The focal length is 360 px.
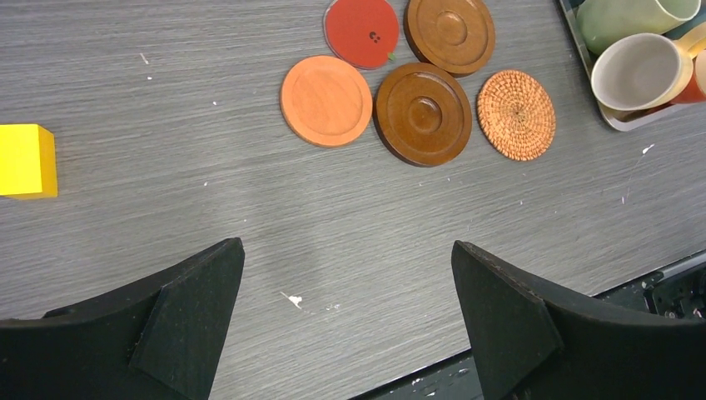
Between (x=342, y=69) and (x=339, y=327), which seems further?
(x=342, y=69)

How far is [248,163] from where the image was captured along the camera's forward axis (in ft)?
1.053

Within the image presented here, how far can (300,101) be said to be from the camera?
0.336 metres

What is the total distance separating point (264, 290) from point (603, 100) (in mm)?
436

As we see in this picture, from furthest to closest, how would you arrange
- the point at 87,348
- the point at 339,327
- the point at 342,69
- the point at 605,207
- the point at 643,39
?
1. the point at 605,207
2. the point at 643,39
3. the point at 342,69
4. the point at 339,327
5. the point at 87,348

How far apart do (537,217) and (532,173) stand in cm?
5.0

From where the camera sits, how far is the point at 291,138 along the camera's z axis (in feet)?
1.100

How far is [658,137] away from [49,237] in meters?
0.690

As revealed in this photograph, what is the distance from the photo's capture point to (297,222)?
32.8 cm

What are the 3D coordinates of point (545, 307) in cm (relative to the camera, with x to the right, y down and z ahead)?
(4.2, 2.3, 7.8)

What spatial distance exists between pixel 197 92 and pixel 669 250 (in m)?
0.594

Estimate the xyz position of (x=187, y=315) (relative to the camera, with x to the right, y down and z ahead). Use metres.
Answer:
(-0.045, 0.032, 0.098)

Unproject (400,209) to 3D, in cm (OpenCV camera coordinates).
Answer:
(4.8, 0.9, 36.0)

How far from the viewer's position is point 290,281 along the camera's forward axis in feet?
1.050

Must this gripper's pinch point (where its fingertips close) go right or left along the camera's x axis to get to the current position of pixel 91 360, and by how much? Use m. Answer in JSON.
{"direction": "left", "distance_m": 0.042}

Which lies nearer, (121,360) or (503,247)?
(121,360)

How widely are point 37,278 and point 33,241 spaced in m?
0.028

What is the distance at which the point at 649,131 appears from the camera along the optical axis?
481 mm

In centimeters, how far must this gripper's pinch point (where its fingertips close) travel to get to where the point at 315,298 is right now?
19.1

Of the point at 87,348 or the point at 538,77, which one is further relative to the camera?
the point at 538,77

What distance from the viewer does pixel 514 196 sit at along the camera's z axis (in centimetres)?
40.3

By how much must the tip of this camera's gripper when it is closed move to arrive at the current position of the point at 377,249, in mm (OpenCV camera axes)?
(27, 29, 198)

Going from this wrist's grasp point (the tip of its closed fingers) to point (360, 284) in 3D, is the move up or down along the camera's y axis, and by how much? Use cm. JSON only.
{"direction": "down", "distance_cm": 6.1}

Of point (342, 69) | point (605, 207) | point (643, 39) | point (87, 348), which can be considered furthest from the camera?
point (605, 207)

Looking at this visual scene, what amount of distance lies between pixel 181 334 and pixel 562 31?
1.772 ft

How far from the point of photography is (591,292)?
0.420m

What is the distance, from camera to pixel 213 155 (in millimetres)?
313
